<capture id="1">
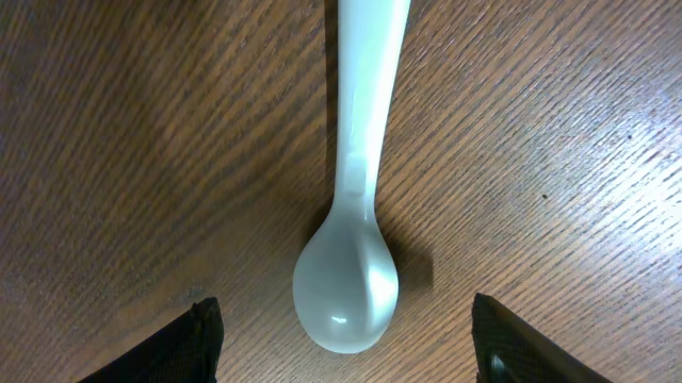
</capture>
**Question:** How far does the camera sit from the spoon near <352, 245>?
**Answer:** Approx. 4.1 in

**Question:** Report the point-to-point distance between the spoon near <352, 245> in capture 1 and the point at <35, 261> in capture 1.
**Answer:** Approx. 4.9 in

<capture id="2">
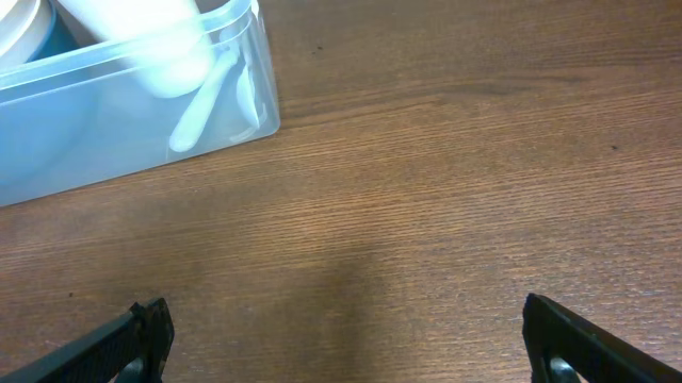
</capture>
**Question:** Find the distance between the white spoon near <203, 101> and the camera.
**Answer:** Approx. 7.9 in

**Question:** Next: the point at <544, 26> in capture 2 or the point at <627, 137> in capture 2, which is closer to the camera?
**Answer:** The point at <627, 137> in capture 2

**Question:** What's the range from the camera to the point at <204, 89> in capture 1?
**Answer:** Approx. 4.1 in

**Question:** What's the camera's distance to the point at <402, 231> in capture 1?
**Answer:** Approx. 4.3 in

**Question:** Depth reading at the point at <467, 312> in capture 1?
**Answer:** Approx. 4.5 in

